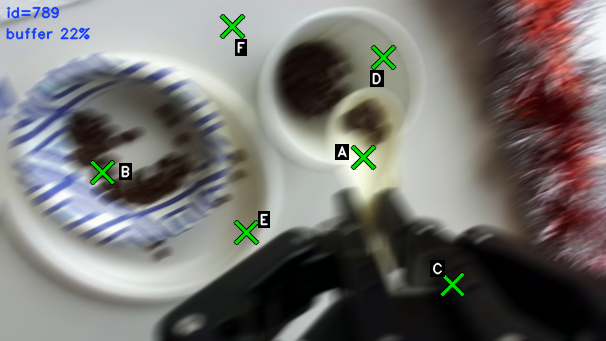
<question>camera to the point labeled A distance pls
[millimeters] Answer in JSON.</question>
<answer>{"answer_mm": 177}</answer>
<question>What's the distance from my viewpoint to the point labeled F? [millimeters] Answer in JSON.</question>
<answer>{"answer_mm": 284}</answer>
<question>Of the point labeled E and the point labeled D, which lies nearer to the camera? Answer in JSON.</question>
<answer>{"answer": "point labeled D"}</answer>
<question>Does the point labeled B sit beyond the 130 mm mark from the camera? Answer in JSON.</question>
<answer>{"answer": true}</answer>
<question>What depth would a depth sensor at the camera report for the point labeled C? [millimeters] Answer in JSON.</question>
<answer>{"answer_mm": 89}</answer>
